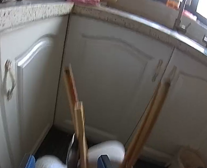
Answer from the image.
- Give me the depth of point [188, 15]. No need to be exact.
- 1.05 m
- How far is point [193, 128] from me, looking through this camera? No need to be exact.
- 0.80 m
- Give me the range from the camera to point [163, 60]. No need to be exact.
- 0.68 m
- camera to point [109, 104] distance pls
No need to be exact.
- 0.83 m
- What is the direct line distance between point [163, 60] and point [84, 64]? No need to be exact.
- 0.35 m
- What distance separates point [193, 128] from point [100, 75]? No need to be exact.
- 0.59 m
